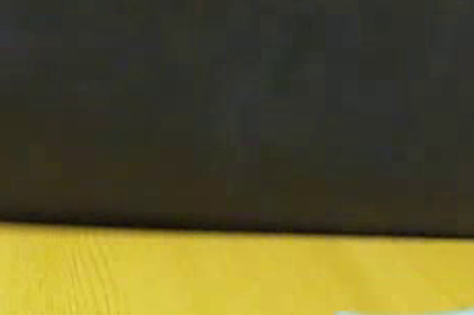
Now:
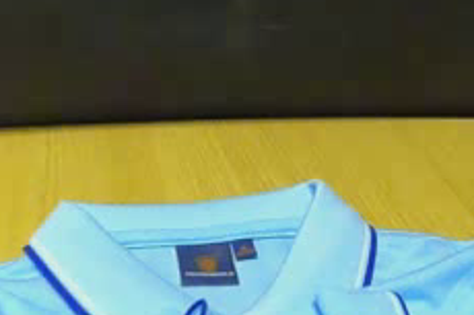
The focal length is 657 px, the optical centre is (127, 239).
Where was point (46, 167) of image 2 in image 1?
[275, 275]
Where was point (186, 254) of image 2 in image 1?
out of view
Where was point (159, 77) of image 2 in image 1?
[365, 194]
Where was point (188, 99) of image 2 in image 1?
[379, 215]
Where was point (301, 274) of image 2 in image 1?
out of view
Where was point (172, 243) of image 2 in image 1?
out of view
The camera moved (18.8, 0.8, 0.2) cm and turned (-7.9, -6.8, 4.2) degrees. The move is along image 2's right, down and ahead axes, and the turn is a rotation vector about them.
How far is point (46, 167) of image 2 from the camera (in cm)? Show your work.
In image 1: (275, 275)
Lens distortion: too large to triangulate
Estimated depth ≈ 37.5 cm
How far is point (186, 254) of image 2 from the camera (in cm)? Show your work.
In image 1: out of view, so can't triangulate
Estimated depth ≈ 30.6 cm
